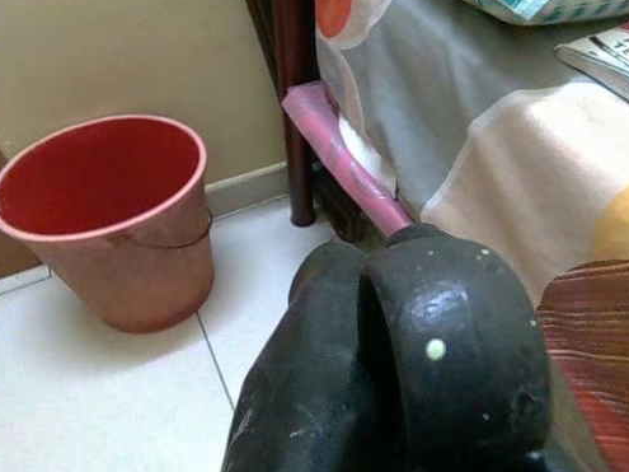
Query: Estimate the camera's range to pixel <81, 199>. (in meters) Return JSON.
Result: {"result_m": 0.876}
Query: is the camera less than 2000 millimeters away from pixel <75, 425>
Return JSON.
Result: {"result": true}
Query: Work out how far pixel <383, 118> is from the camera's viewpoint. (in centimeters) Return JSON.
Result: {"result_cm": 57.8}
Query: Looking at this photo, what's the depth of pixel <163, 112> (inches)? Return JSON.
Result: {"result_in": 34.6}
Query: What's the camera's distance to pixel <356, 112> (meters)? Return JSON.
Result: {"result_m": 0.660}
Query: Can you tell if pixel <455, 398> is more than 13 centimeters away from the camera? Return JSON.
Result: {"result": false}
